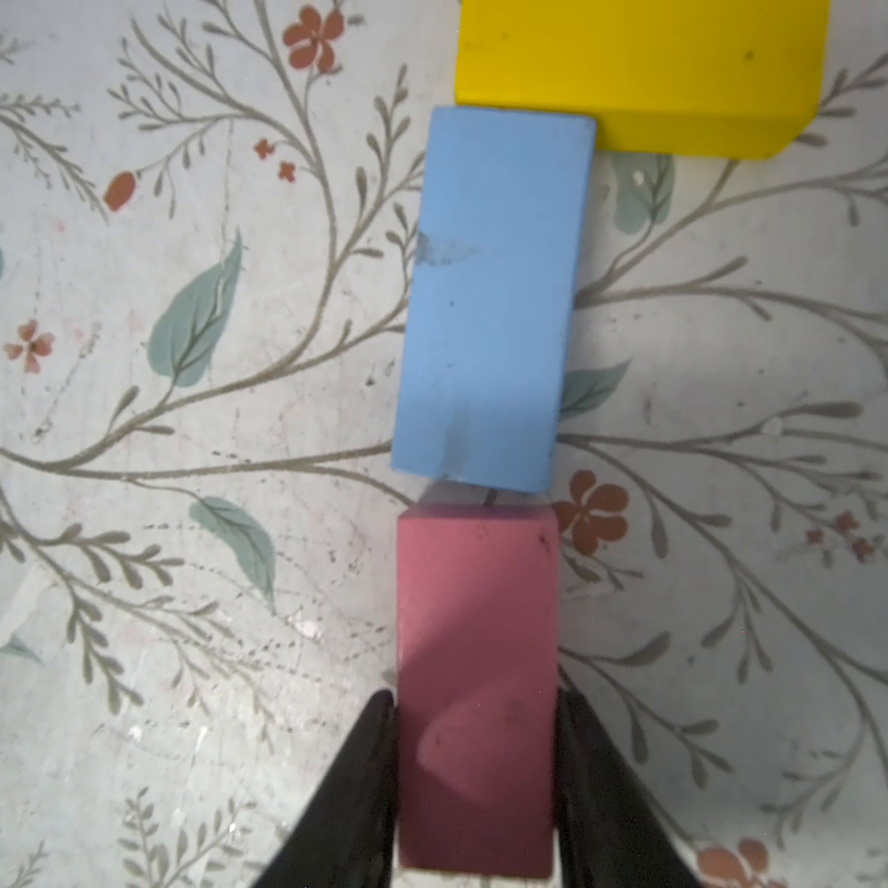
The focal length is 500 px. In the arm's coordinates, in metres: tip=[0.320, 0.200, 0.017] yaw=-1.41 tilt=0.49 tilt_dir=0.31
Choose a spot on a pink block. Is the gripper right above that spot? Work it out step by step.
Pink block: pixel (475, 685)
Spot straight below the gripper: (485, 719)
Offset right in the image ~ -0.002 m
Offset up in the image ~ 0.009 m
Image right, in the arm's axes = (cos(yaw), sin(yaw)) = (cos(-1.41), sin(-1.41)) = (0.160, -0.987)
Image up, in the arm's axes = (-sin(yaw), cos(yaw)) = (0.987, 0.160)
Move = offset right * image right + offset up * image up = -0.002 * (0.160, -0.987) + 0.009 * (0.987, 0.160) = (0.009, 0.003) m
Target = tip + move = (0.320, 0.200) + (0.009, 0.003) = (0.329, 0.203) m
Distance to move = sqrt(0.009**2 + 0.003**2) = 0.009 m
Lined up (within 0.02 m)? 0.009 < 0.02, so yes
